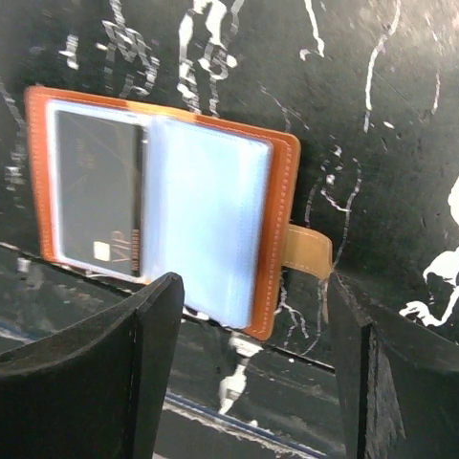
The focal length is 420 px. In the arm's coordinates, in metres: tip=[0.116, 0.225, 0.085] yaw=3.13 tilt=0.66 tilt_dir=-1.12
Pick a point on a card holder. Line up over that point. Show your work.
Card holder: at (295, 248)
Where the gripper would land: (301, 230)
Error right in the picture ≈ -0.003 m
Error up in the picture ≈ -0.010 m
Picture right, in the arm's axes = (cos(yaw), sin(yaw)) = (cos(3.13), sin(3.13)) = (-1.000, 0.012)
Picture up, in the arm's axes = (-sin(yaw), cos(yaw)) = (-0.012, -1.000)
Move = error right × picture right + error up × picture up = -0.003 × (-1.000, 0.012) + (-0.010) × (-0.012, -1.000) = (0.003, 0.010) m
Target = tip + move = (0.116, 0.225) + (0.003, 0.010) = (0.119, 0.235) m
Length of the move = √(0.003² + 0.010²) = 0.010 m
Lined up already (within 0.02 m)? 0.010 < 0.02, so yes
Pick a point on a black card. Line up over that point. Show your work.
Black card: at (99, 143)
Where the gripper would land: (301, 230)
Error right in the picture ≈ -0.104 m
Error up in the picture ≈ 0.042 m
Picture right, in the arm's axes = (cos(yaw), sin(yaw)) = (cos(3.13), sin(3.13)) = (-1.000, 0.012)
Picture up, in the arm's axes = (-sin(yaw), cos(yaw)) = (-0.012, -1.000)
Move = error right × picture right + error up × picture up = -0.104 × (-1.000, 0.012) + 0.042 × (-0.012, -1.000) = (0.103, -0.043) m
Target = tip + move = (0.116, 0.225) + (0.103, -0.043) = (0.219, 0.182) m
Length of the move = √(0.103² + (-0.043)²) = 0.112 m
Lined up already (within 0.02 m)? 0.112 ≥ 0.02, so no
